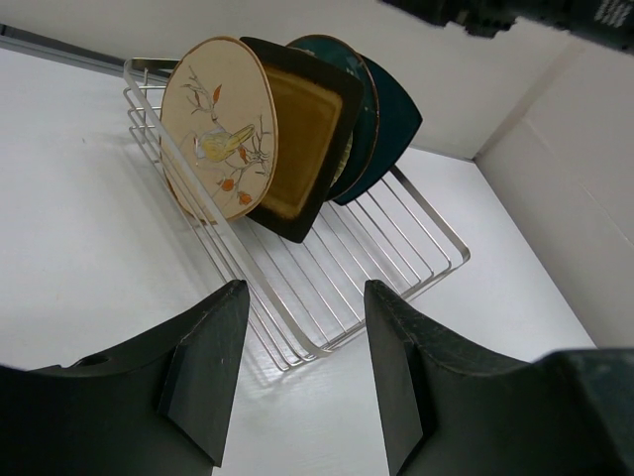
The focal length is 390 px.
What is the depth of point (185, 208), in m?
0.474
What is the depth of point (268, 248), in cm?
50.9
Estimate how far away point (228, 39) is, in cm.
38.5
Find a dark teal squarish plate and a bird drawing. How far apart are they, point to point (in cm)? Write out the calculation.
Dark teal squarish plate: at (401, 119), depth ~ 50.7 cm
Bird drawing: at (216, 144), depth ~ 41.3 cm
Difference in the image plane ~ 22.5 cm
Depth difference = 50.7 - 41.3 = 9.4 cm
Straight-line distance = sqrt(difference in the image plane**2 + depth difference**2) = sqrt(22.5**2 + 9.4**2) = 24.4 cm
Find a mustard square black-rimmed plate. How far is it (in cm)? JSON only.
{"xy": [318, 96], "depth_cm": 42.1}
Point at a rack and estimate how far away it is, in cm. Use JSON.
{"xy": [388, 237], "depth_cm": 64.4}
